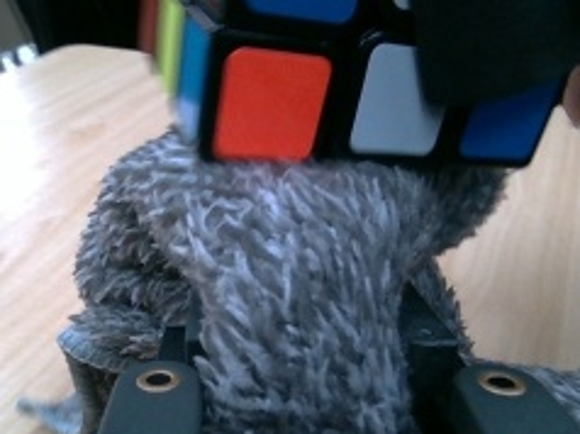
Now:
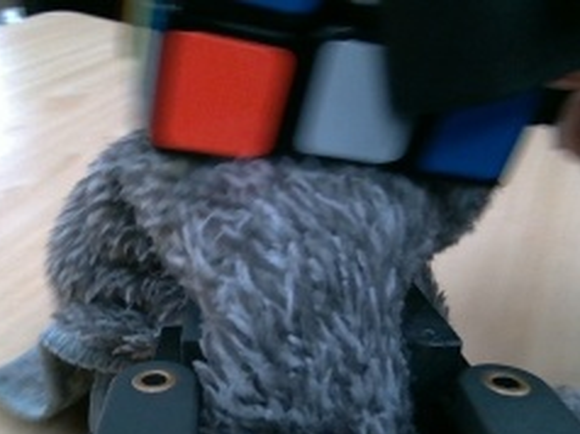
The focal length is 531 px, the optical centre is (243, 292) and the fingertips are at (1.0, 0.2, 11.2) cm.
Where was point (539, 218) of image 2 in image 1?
[564, 199]
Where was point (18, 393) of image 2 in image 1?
[66, 418]
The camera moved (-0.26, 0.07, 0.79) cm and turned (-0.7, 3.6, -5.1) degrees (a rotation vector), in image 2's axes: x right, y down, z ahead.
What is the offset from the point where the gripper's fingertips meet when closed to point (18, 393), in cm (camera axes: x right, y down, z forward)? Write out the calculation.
In image 1: (66, 418)
Lens distortion: small
Corrected for the turn = (66, 418) rotated by (0.7, -3.6, 5.1) degrees = (18, 396)
Shift in y = 396 - 393 = 3 px, too small to triangulate
Depth ≈ 18.7 cm
Right of the camera = (x - centre x) · depth / focal length = (18 - 243) · 18.7 / 531 = -7.9 cm
Down from the camera = (y - centre y) · depth / focal length = (393 - 292) · 18.7 / 531 = 3.6 cm
From the fingertips = (right, down, depth) - fingertips = (-7.9, 3.6, 18.7) - (1.0, 0.2, 11.2) = (-8.9, 3.4, 7.5) cm
Between the fingers? no
